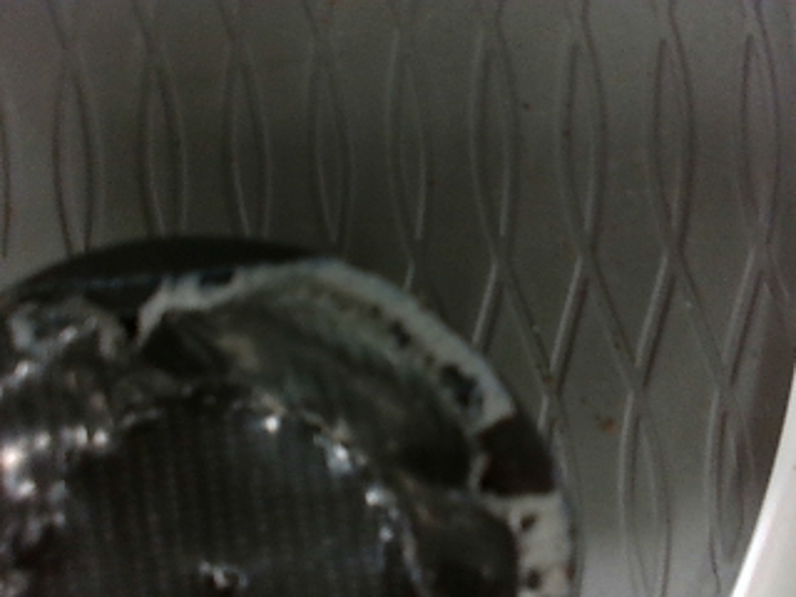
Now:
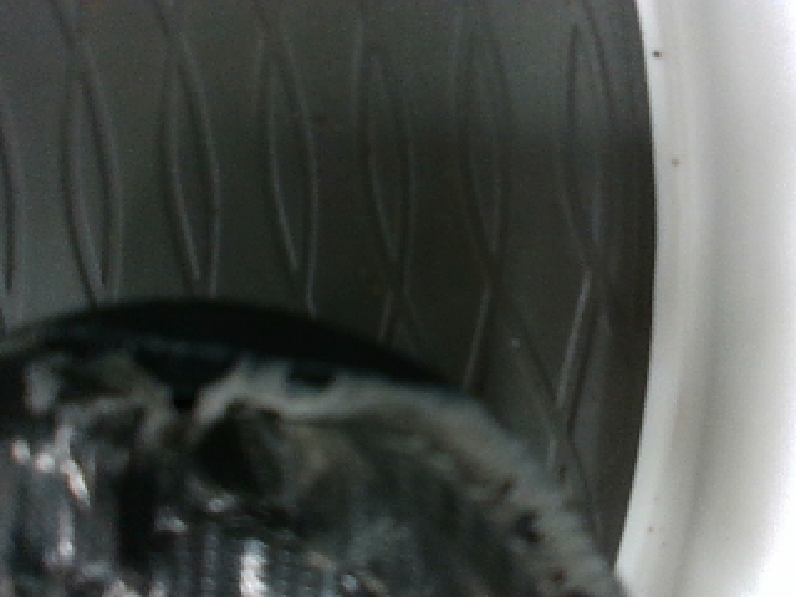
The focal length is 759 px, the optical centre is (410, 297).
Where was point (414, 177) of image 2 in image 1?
[606, 159]
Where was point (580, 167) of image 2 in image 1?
[751, 156]
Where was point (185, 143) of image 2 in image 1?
[411, 122]
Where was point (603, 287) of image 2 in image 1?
[766, 259]
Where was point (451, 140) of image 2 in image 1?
[640, 128]
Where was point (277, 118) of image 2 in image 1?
[491, 104]
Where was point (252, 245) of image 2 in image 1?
[464, 212]
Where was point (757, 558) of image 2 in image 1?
out of view
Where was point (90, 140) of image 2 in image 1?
[330, 117]
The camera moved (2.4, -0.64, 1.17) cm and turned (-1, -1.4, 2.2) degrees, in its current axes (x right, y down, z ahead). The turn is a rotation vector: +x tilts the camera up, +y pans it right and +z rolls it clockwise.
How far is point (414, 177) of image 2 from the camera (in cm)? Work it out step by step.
Match in image 1: (606, 159)
Lens distortion: small
Without the rotation = (606, 159) rotated by (1, 1.4, -2.2) degrees = (621, 136)
Shift in x = 621 - 414 = 207 px
Pixels from centre = 621 - 410 = 211 px
Depth = (focal length * move right - pixels from centre * move ahead) / shift = (759 * 2.4 - 211 * 1.17) / 207 = (1821.6 - 246.87) / 207 = 1574.73 / 207 = 7.6 cm
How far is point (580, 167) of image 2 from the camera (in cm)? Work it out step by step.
Match in image 1: (751, 156)
Lens distortion: small
Without the rotation = (751, 156) rotated by (1, 1.4, -2.2) degrees = (769, 127)
Shift in x = 769 - 580 = 189 px
Pixels from centre = 769 - 410 = 359 px
Depth = (focal length * move right - pixels from centre * move ahead) / shift = (759 * 2.4 - 359 * 1.17) / 189 = (1821.6 - 420.03) / 189 = 1401.57 / 189 = 7.4 cm
